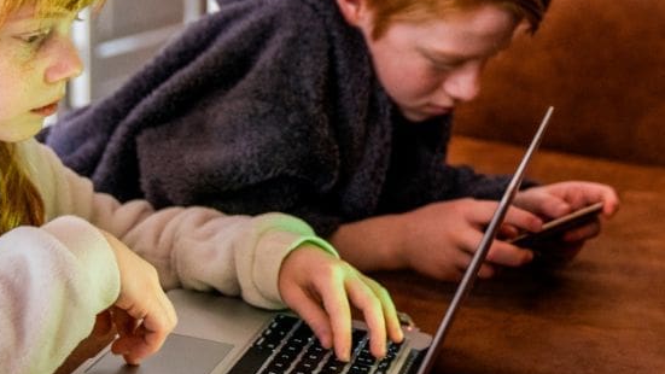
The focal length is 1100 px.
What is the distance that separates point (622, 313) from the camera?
1.09 meters

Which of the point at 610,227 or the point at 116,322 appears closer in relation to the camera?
the point at 116,322

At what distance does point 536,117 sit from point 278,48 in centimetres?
65

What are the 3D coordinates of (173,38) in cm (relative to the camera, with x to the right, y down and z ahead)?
(-19, -18, 130)

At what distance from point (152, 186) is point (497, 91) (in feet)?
2.49

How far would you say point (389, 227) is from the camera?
46.4 inches

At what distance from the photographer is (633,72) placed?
67.2 inches

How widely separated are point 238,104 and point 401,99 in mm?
226

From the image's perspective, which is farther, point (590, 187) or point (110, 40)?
point (110, 40)

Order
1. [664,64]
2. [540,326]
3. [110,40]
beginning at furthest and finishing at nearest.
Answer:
[110,40] → [664,64] → [540,326]

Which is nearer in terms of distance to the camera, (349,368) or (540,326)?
(349,368)

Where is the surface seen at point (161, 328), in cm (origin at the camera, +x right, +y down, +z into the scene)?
(-12, 10, 75)

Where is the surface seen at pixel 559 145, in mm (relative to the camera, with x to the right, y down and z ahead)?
(355, -66, 1749)

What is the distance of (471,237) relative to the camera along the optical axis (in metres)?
1.14

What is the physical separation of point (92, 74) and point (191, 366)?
2.03 metres

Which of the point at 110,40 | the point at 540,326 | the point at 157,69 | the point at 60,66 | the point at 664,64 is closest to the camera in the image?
the point at 60,66

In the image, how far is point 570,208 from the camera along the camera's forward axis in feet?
4.15

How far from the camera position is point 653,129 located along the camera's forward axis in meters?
1.71

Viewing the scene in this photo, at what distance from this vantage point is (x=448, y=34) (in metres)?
1.20

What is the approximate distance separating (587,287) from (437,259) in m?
0.16

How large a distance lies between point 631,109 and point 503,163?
0.24 m

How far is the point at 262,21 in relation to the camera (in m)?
1.22

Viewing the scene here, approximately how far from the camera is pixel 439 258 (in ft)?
3.73
